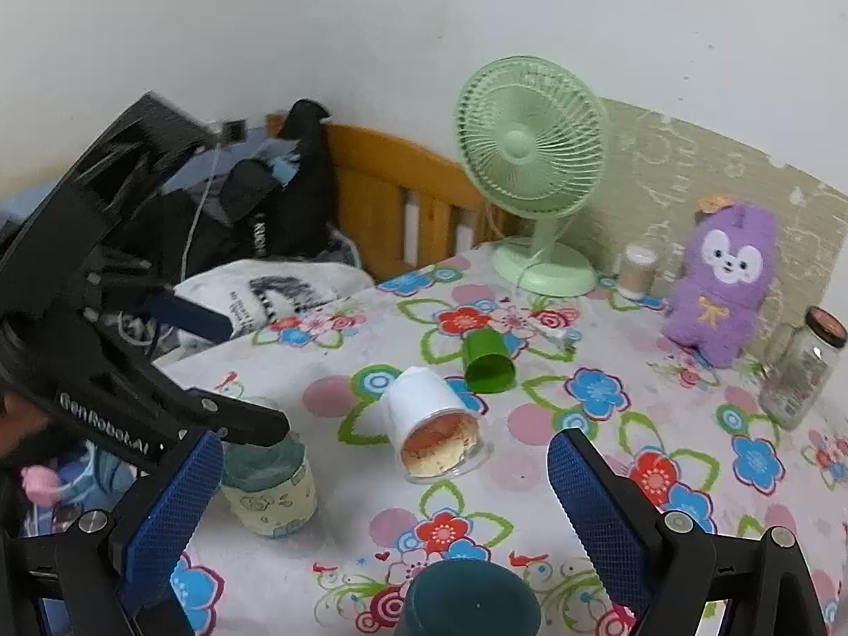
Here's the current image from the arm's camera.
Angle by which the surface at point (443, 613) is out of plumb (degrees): 87°
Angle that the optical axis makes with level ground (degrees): 34°
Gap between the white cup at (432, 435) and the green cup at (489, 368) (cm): 5.4 cm
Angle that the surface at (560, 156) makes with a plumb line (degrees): 5°
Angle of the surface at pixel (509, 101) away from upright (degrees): 10°
